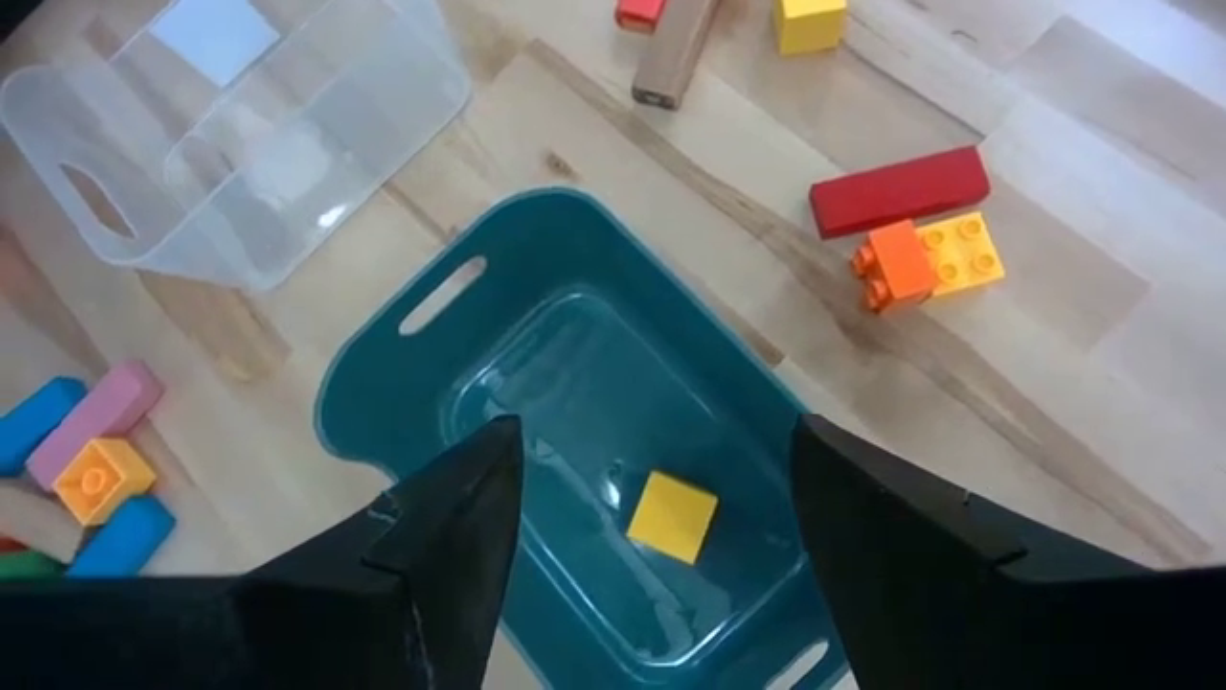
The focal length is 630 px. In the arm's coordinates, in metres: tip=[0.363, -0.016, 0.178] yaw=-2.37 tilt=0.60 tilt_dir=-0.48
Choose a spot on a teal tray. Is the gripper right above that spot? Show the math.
Teal tray: at (412, 365)
Spot straight below the gripper: (718, 461)
Offset right in the image ≈ -0.132 m
Offset up in the image ≈ 0.042 m
Image right, in the arm's axes = (cos(yaw), sin(yaw)) = (cos(-2.37), sin(-2.37)) = (-0.717, -0.697)
Image up, in the arm's axes = (-sin(yaw), cos(yaw)) = (0.697, -0.717)
Move = offset right * image right + offset up * image up = -0.132 * (-0.717, -0.697) + 0.042 * (0.697, -0.717) = (0.124, 0.062) m
New position = tip + move = (0.363, -0.016) + (0.124, 0.062) = (0.487, 0.046) m
Length of the move = sqrt(0.124^2 + 0.062^2) = 0.139 m
Lined up (within 0.02 m)? 0.139 >= 0.02, so no
